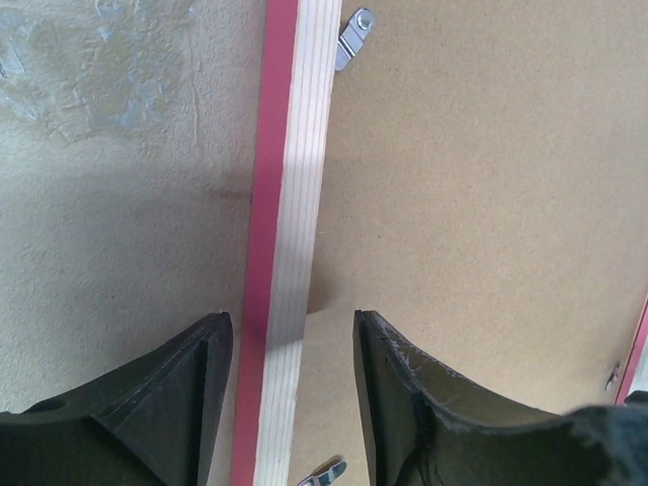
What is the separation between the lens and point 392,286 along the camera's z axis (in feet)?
0.592

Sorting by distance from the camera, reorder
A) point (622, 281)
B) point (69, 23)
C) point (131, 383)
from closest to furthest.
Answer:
point (131, 383) < point (69, 23) < point (622, 281)

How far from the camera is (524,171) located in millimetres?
206

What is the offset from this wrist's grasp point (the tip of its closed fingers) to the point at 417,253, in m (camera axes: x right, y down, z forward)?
(0.050, -0.022, 0.035)

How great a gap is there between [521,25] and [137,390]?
0.643 feet

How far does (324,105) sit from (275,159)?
22mm

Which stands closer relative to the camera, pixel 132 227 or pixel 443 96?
pixel 132 227

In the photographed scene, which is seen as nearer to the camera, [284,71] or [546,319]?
[284,71]

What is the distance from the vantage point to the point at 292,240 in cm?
13.8

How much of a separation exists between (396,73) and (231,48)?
5.9cm

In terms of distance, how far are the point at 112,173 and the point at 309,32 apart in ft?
0.225

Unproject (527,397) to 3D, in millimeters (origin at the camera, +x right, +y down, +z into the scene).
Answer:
(126, 96, 271)

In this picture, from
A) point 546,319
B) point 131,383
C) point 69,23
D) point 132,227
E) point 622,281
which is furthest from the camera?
point 622,281

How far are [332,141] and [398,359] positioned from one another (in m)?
0.079

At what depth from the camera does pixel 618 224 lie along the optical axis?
270 mm

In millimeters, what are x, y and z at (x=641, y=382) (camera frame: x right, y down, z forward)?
(283, 124, 389)

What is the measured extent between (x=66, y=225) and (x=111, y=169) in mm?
20

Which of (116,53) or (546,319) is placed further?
(546,319)

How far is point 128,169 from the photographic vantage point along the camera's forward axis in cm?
12.2

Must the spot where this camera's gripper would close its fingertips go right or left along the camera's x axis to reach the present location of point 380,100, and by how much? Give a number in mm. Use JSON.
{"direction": "right", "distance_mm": 31}

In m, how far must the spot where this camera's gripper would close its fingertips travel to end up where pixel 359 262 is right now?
0.037

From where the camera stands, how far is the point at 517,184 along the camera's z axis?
206mm

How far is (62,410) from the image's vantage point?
0.066 metres

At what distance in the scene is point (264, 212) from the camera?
139mm

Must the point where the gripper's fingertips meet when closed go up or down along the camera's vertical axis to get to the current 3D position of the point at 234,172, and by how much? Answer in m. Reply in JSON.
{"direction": "up", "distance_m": 0.049}

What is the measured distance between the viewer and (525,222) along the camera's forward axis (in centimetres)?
21.8

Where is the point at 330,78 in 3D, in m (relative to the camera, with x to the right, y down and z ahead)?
(0.002, -0.049, 0.130)
